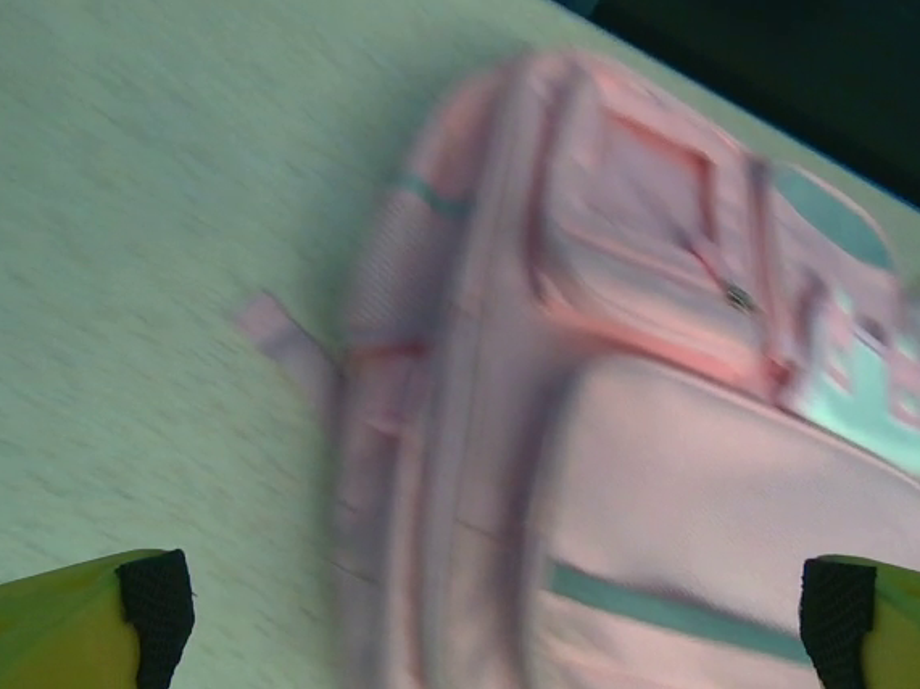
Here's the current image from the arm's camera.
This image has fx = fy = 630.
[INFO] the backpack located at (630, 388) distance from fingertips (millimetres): 162
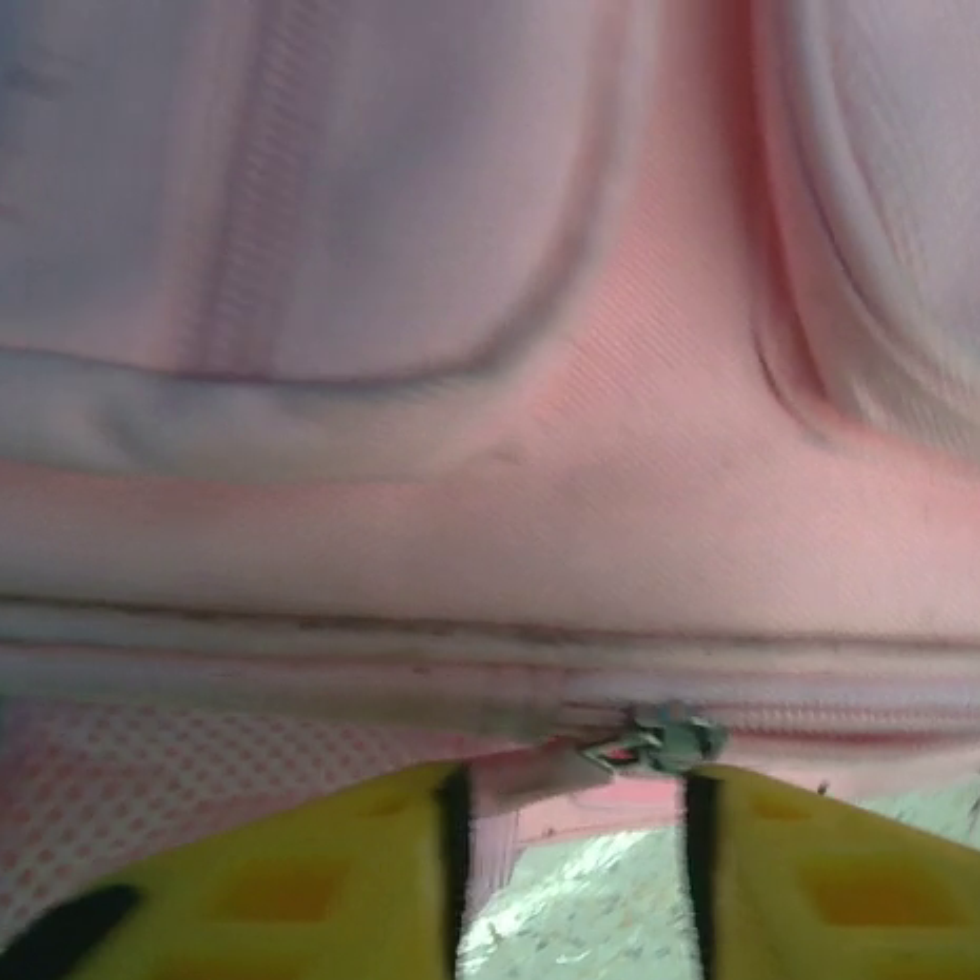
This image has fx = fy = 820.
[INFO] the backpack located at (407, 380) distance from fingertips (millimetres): 52
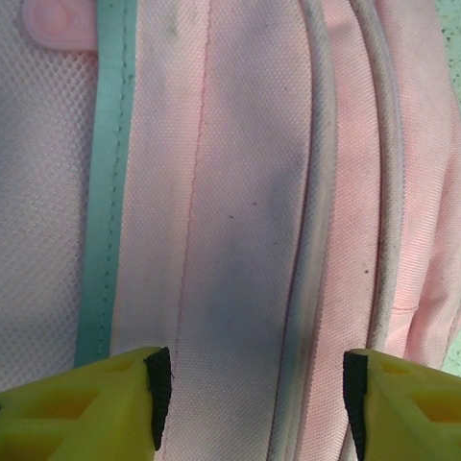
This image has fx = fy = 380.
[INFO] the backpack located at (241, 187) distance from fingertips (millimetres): 46
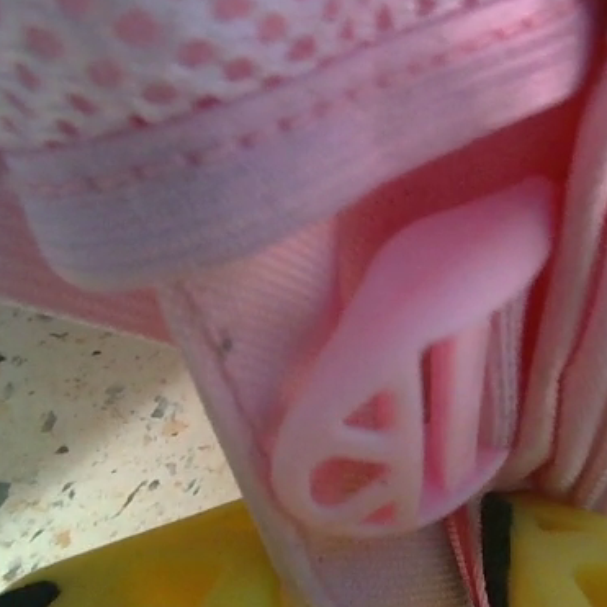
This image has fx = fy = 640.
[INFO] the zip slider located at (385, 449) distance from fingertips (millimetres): 40
